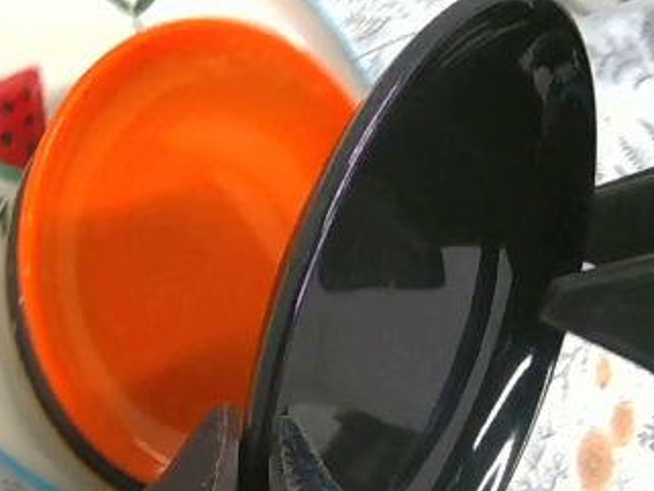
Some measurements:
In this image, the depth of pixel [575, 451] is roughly 46.1 cm.
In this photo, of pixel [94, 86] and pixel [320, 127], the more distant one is pixel [320, 127].
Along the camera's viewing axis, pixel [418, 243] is 20.3 cm out.
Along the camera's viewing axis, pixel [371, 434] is 19.7 cm out.
